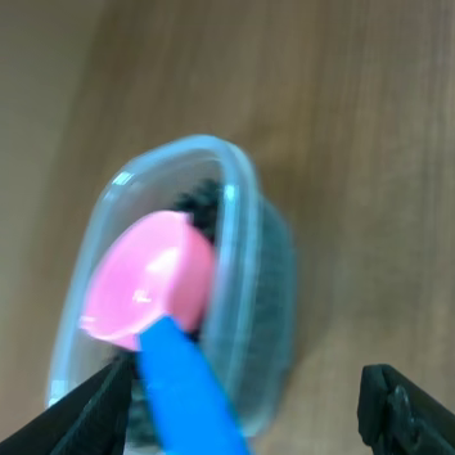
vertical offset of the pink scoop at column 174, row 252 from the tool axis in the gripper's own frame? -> Down 0.9 inches.
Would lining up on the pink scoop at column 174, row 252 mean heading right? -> No.
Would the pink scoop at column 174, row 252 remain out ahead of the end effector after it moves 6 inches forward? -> No.
